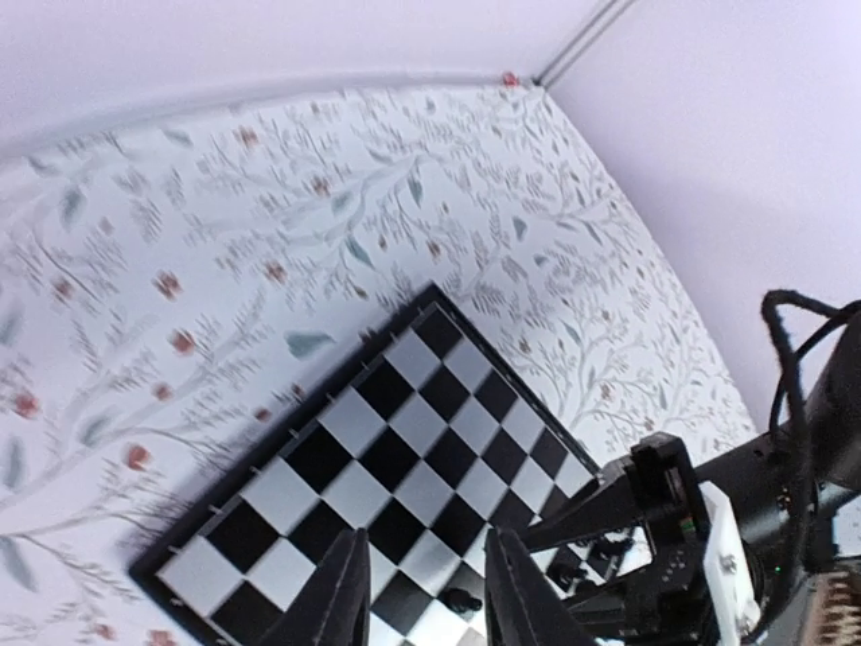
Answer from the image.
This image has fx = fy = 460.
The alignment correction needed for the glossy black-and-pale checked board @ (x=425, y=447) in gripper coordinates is 0.2 centimetres to the left and 11.1 centimetres down.
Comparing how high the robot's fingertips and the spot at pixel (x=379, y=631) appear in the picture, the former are higher.
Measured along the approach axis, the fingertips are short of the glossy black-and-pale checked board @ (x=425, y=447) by 15.9 centimetres.
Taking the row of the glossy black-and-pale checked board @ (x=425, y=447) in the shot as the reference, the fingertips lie below it.
